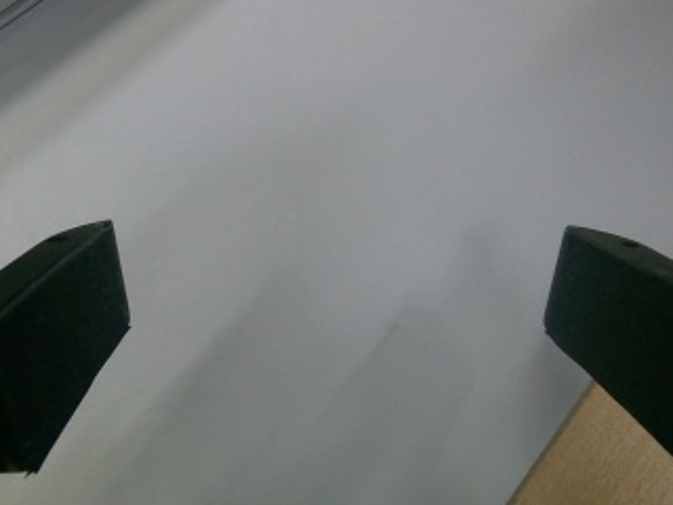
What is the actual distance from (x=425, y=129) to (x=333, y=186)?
37 millimetres

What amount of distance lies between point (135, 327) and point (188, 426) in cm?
3.3

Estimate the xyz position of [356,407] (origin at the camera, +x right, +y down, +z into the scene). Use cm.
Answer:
(0.5, 4.0, 11.8)

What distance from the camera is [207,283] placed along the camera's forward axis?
134 millimetres

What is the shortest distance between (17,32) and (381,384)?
204mm

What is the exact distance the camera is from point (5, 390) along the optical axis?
58 mm

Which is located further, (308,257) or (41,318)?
(308,257)

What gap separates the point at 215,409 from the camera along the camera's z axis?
0.389 feet

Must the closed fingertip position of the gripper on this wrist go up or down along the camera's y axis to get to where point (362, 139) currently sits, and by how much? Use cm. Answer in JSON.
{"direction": "up", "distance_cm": 3.9}

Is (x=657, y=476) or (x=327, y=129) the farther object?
(x=327, y=129)

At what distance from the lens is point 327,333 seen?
12.6cm

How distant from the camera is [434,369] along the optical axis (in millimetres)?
121

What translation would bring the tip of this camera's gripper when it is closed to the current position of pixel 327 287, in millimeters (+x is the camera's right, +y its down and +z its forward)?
(-5, 8, 20)

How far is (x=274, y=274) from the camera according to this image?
134mm

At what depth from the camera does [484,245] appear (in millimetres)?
135

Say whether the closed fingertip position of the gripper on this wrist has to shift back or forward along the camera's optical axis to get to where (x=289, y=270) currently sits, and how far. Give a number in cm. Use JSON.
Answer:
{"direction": "forward", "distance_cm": 2.2}

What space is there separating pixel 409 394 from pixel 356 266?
0.038 m

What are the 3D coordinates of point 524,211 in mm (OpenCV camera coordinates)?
(55, -12, 139)

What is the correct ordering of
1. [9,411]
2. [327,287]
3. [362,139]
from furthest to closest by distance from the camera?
[362,139]
[327,287]
[9,411]

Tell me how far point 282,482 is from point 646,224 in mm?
123

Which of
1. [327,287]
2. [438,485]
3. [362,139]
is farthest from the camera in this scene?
[362,139]

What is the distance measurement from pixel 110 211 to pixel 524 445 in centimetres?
13.8

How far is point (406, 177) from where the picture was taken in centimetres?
14.6

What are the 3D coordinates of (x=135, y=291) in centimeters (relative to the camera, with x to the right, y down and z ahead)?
(-6.1, 1.2, 13.3)

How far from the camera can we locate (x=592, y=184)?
142 millimetres

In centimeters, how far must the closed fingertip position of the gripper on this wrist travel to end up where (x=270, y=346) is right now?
3.4

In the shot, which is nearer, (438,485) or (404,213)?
(438,485)
